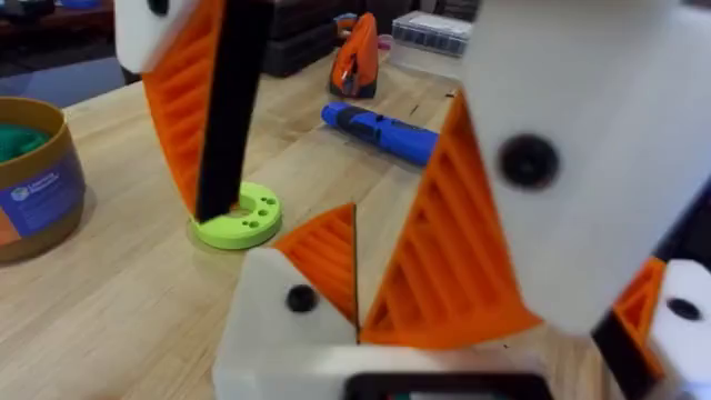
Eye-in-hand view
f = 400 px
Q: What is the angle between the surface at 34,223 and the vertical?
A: 7 deg
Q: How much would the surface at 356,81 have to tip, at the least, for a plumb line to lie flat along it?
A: 7 deg
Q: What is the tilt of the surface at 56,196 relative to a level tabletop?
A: 85 deg
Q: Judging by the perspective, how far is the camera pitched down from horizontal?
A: 37 deg
